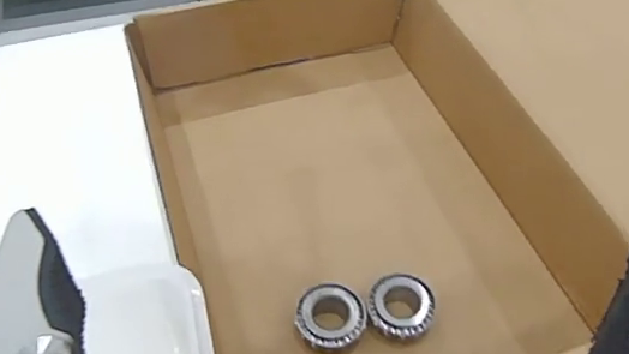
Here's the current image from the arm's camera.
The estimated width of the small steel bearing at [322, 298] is 4cm.
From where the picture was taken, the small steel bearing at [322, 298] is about 31cm away.
